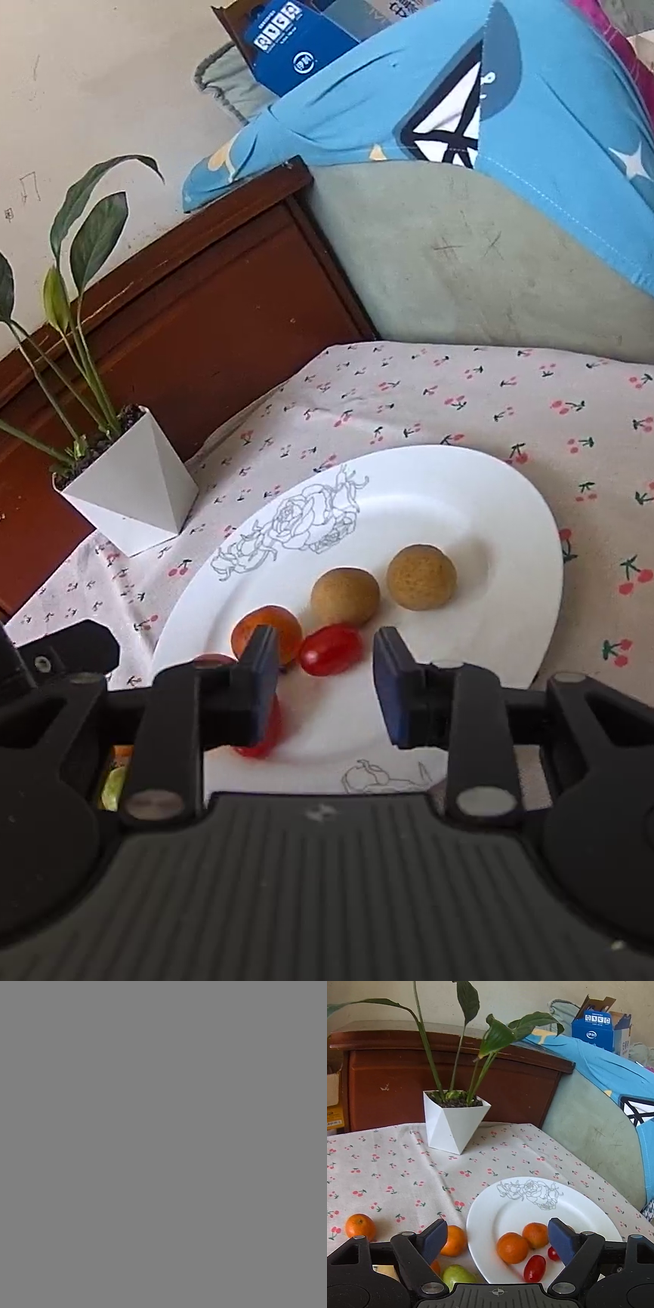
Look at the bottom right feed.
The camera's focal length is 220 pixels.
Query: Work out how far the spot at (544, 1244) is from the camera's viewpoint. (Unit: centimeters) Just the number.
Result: 21.0
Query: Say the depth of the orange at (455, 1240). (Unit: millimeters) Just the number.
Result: 191
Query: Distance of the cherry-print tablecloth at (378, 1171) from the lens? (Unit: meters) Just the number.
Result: 0.276
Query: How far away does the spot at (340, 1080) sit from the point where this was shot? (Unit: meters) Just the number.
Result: 0.384
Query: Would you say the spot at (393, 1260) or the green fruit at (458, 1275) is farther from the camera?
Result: green fruit at (458, 1275)
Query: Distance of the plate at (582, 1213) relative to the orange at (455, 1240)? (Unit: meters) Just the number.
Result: 0.184
